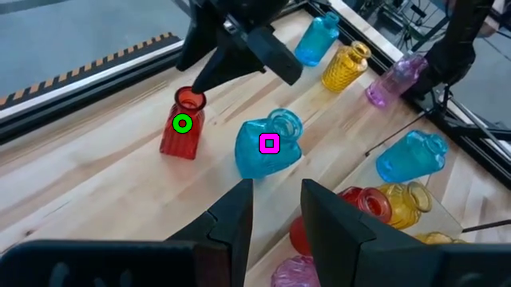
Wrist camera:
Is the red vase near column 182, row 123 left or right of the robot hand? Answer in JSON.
{"estimate": "left"}
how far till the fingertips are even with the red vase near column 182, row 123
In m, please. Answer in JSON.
{"estimate_m": 0.212}
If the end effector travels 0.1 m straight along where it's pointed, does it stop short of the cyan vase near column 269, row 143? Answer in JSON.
{"estimate": true}
